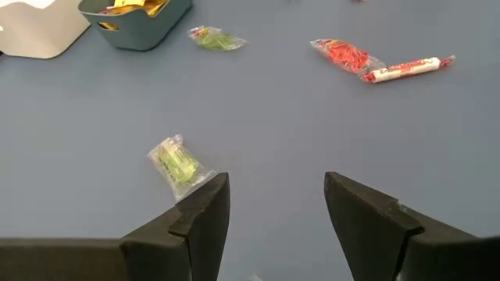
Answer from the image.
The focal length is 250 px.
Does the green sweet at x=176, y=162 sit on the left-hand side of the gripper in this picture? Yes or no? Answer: Yes
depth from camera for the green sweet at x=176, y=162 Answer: About 220 mm
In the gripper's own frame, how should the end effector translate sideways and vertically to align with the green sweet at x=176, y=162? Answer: 76 mm left / 36 mm down
